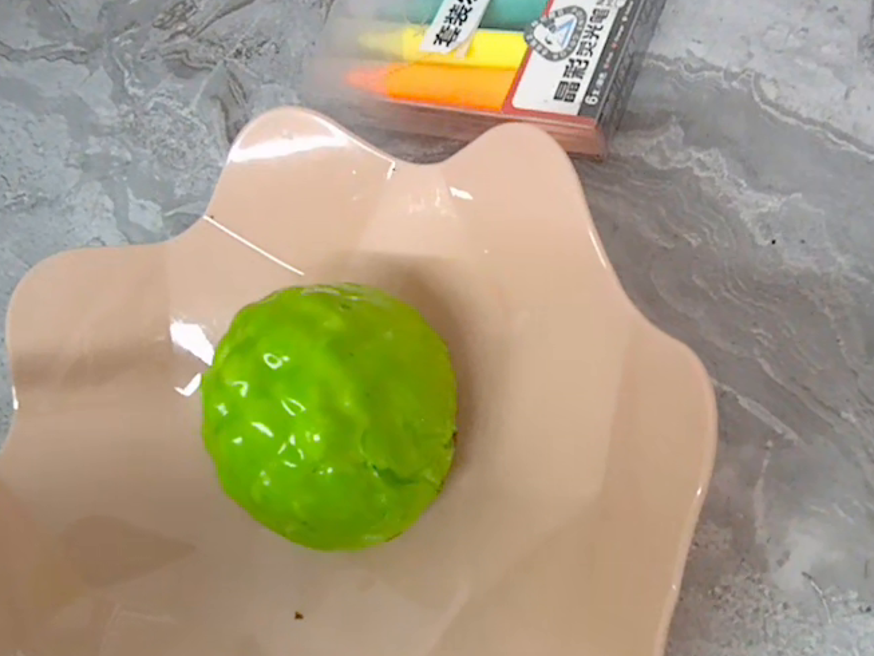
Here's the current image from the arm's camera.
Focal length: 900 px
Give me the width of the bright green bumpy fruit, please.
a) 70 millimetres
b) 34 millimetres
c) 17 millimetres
a) 70 millimetres
